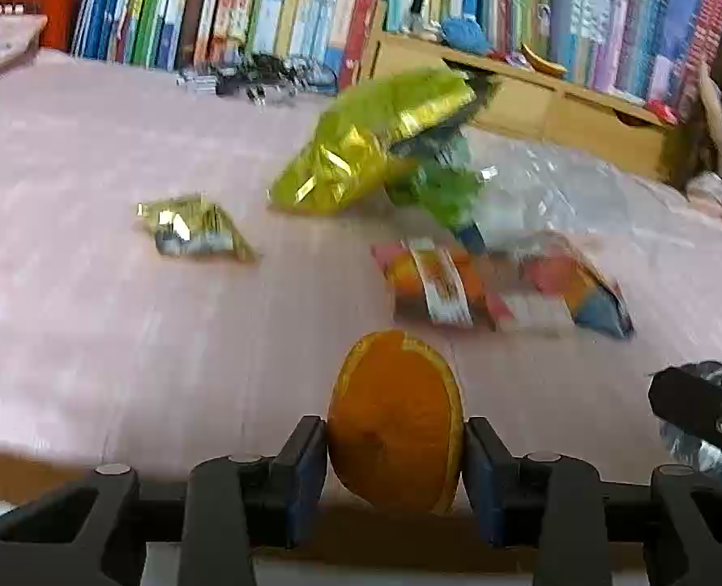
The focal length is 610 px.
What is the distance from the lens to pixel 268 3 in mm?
702

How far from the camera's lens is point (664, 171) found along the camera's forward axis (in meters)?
0.776

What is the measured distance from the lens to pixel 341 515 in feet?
0.612

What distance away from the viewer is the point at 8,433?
17.2 centimetres

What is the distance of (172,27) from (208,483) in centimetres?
72.3

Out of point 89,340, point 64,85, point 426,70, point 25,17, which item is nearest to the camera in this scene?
point 89,340

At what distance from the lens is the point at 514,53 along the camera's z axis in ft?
2.468

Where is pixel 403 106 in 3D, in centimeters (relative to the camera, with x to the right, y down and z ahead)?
(2.3, -10.4, 32.6)

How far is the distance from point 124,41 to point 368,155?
504 mm

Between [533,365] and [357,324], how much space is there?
8.5 cm

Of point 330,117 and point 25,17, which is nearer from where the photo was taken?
point 330,117

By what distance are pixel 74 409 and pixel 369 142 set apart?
0.714 feet

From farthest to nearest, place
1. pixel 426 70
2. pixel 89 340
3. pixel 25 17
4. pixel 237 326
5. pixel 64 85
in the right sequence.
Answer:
pixel 25 17
pixel 64 85
pixel 426 70
pixel 237 326
pixel 89 340

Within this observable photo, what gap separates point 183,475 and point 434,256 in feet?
0.595

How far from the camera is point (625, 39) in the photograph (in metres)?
0.724

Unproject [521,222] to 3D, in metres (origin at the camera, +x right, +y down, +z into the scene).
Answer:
(0.100, -0.044, 0.370)

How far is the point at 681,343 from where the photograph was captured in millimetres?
332

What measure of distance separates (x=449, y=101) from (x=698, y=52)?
2.147ft

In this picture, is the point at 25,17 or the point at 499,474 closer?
the point at 499,474

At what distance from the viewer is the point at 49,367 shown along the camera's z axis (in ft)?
0.660

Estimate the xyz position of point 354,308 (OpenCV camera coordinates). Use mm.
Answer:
(-3, 7, 287)

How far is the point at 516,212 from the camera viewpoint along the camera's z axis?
0.374 meters

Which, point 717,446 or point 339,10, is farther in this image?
point 339,10
